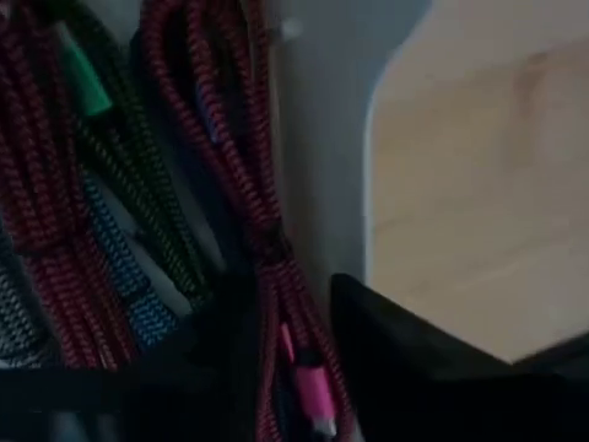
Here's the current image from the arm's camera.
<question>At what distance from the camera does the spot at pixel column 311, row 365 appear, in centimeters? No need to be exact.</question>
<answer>12cm.</answer>
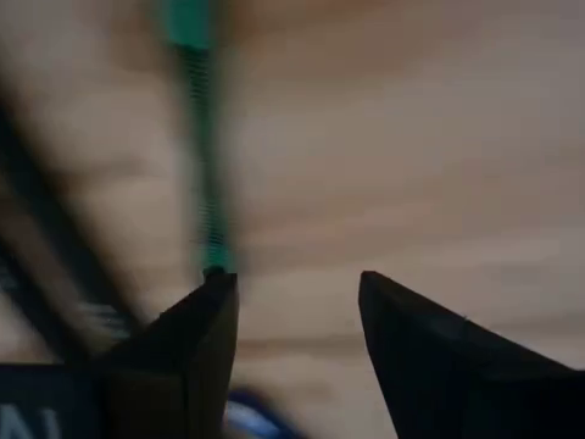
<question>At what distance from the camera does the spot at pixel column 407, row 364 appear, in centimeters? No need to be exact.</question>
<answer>8cm.</answer>
